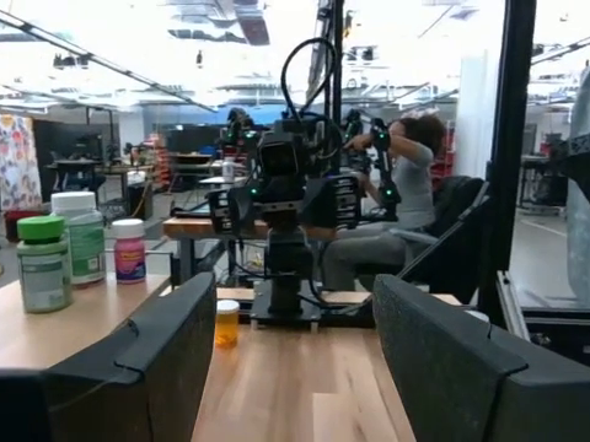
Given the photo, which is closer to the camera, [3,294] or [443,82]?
[3,294]

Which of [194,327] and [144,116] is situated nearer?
[194,327]

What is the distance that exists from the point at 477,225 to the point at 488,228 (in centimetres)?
2.4

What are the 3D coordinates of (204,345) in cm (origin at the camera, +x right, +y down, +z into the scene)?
(-2.0, 2.8, 8.8)

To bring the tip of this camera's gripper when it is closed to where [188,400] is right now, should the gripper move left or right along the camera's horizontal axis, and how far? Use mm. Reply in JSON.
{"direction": "left", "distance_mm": 23}

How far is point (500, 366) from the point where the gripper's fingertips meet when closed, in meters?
0.06

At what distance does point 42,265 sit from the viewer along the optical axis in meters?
0.40

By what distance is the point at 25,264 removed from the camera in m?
0.40

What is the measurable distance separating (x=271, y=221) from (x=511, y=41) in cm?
47.6

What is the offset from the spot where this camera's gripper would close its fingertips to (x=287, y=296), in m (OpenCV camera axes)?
(-0.018, 0.121, 0.634)

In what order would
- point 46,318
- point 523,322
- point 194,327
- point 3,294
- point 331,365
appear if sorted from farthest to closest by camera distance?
point 523,322 → point 331,365 → point 3,294 → point 46,318 → point 194,327

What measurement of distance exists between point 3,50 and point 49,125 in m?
1.07

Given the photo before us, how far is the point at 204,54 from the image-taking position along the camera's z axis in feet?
16.78

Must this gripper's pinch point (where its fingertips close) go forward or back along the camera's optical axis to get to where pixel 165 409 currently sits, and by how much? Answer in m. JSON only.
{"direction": "back", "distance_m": 0.047}

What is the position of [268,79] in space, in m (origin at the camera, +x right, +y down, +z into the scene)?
(-0.358, -1.882, 5.277)

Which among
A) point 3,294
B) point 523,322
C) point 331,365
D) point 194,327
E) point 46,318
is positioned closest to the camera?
point 194,327

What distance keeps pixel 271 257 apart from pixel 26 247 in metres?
0.40

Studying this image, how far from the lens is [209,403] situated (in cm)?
51.0

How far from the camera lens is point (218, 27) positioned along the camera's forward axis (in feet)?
16.52

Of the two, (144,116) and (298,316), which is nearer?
(298,316)

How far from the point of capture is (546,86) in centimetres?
491.0

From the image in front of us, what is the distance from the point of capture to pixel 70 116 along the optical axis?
5.11 meters

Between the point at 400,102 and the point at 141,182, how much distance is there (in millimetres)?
3449

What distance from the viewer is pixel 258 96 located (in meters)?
5.33

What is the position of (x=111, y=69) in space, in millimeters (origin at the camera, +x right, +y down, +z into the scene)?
(-2367, -1955, 4958)

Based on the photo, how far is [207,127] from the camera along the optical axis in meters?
5.17

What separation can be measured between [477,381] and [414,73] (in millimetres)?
5633
